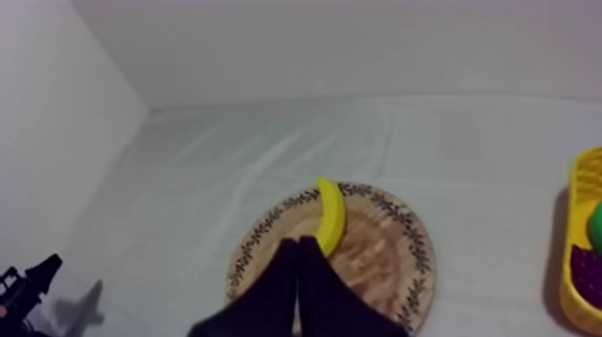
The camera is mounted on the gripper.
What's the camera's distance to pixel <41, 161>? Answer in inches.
Around 26.5 inches.

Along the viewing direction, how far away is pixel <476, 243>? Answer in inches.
Around 16.6 inches.

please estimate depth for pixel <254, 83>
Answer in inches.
Around 29.3 inches.

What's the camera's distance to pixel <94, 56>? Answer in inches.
Around 30.3 inches.

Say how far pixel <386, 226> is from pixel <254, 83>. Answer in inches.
Around 17.4 inches.

